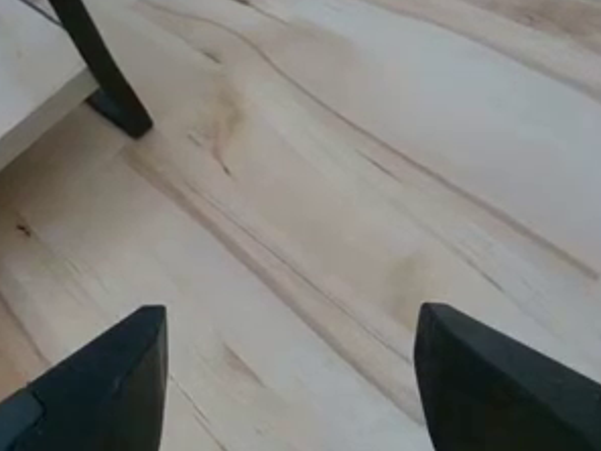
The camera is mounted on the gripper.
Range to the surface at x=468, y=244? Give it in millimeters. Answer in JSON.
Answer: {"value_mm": 228}
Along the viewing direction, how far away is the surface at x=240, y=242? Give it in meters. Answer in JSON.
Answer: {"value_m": 0.247}
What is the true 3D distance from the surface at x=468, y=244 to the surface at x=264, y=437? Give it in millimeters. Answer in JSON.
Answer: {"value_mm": 92}
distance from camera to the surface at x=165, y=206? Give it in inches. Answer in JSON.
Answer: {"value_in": 10.4}
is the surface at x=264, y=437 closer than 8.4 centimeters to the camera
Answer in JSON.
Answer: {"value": false}
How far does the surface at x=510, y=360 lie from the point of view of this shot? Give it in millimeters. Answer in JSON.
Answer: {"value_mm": 86}
